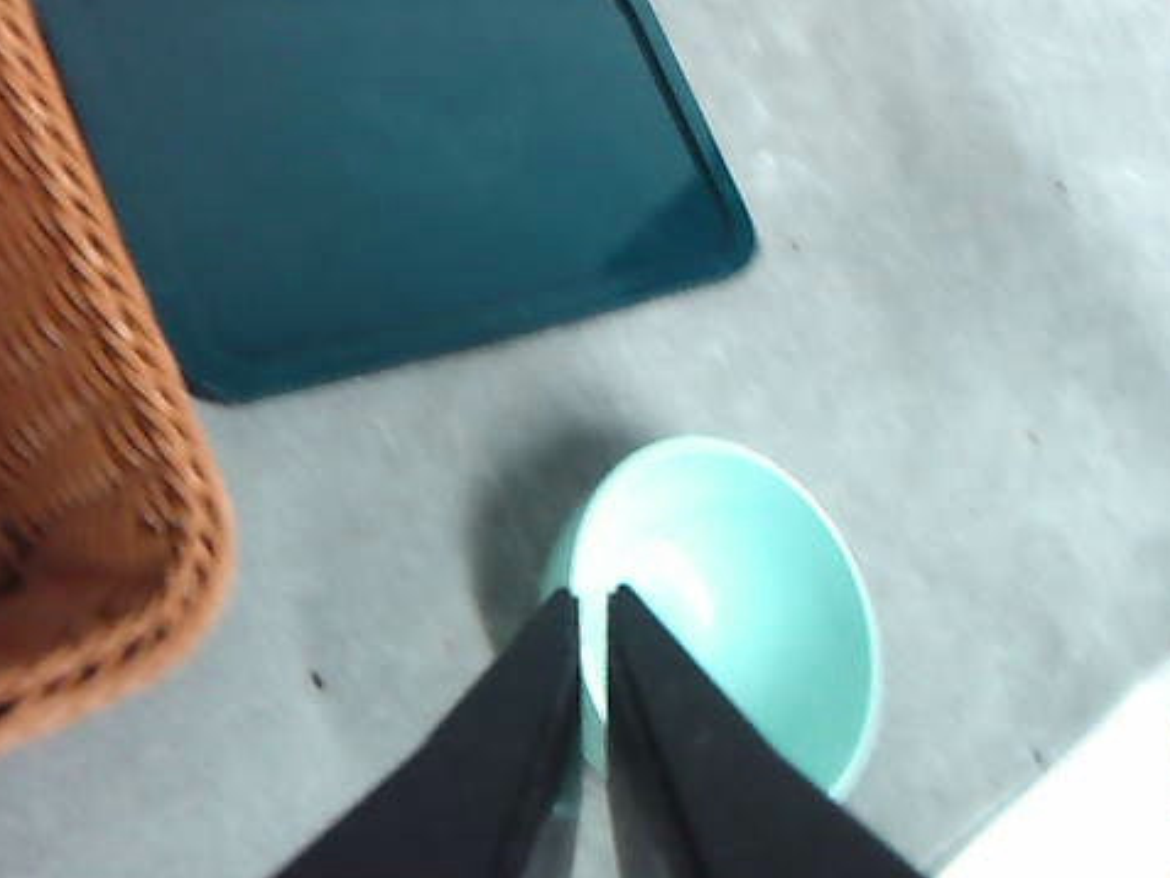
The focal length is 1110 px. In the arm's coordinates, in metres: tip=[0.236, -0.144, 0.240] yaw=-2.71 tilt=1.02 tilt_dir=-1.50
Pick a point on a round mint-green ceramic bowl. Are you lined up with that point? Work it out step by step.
Round mint-green ceramic bowl: pixel (737, 609)
Spot straight below the gripper: (170, 869)
Gap right in the picture ≈ 0.176 m
Gap up in the picture ≈ 0.094 m
Picture right, in the arm's axes = (cos(yaw), sin(yaw)) = (cos(-2.71), sin(-2.71)) = (-0.908, -0.418)
Picture up, in the arm's axes = (-sin(yaw), cos(yaw)) = (0.418, -0.908)
Move = gap right · picture right + gap up · picture up = 0.176 · (-0.908, -0.418) + 0.094 · (0.418, -0.908) = (-0.121, -0.159) m
Target = tip + move = (0.236, -0.144) + (-0.121, -0.159) = (0.115, -0.303) m
Length of the move = √((-0.121)² + (-0.159)²) = 0.200 m
Lined up (within 0.02 m)? 0.200 ≥ 0.02, so no
